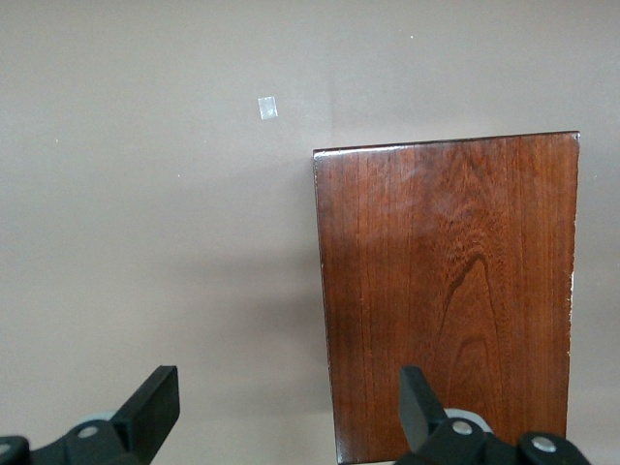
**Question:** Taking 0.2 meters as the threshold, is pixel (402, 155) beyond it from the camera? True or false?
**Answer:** True

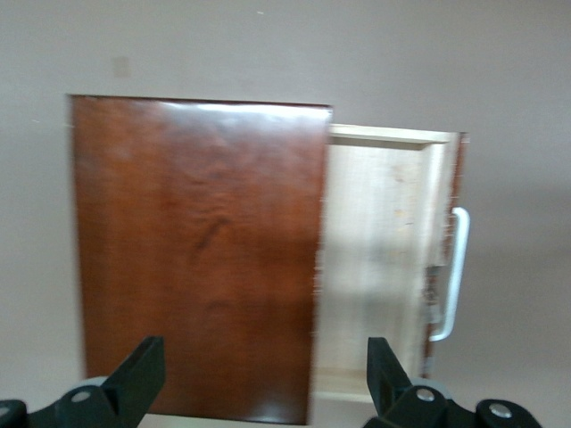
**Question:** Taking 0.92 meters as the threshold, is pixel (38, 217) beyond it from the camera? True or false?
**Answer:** False

